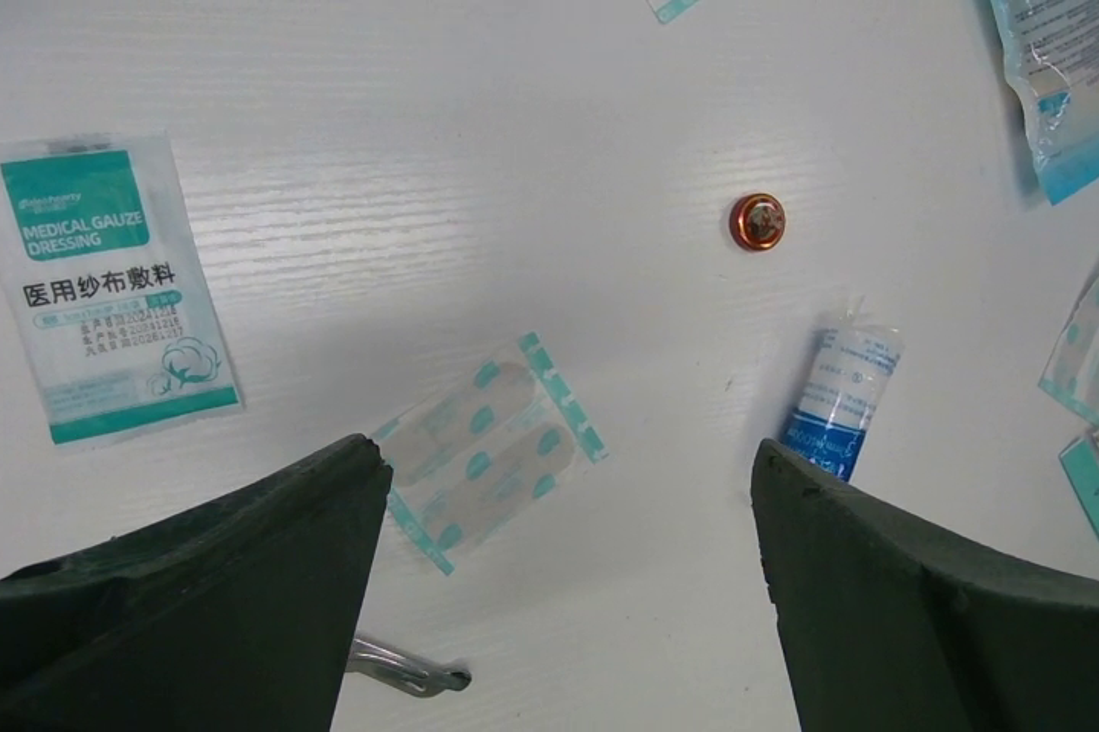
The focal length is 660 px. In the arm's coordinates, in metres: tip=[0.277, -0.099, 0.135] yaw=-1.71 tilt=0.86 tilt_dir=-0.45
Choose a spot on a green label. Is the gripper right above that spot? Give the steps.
Green label: at (75, 197)
Spot straight below the gripper: (472, 390)
Offset right in the image: about -0.132 m
Offset up in the image: about 0.068 m
Image right, in the arm's axes = (cos(yaw), sin(yaw)) = (cos(-1.71), sin(-1.71)) = (-0.139, -0.990)
Image up, in the arm's axes = (-sin(yaw), cos(yaw)) = (0.990, -0.139)
Move = offset right * image right + offset up * image up = -0.132 * (-0.139, -0.990) + 0.068 * (0.990, -0.139) = (0.086, 0.121) m
Goal = tip + move = (0.277, -0.099) + (0.086, 0.121) = (0.363, 0.022) m
Distance to move = sqrt(0.086^2 + 0.121^2) = 0.148 m
Lined up (within 0.02 m)? 0.148 >= 0.02, so no
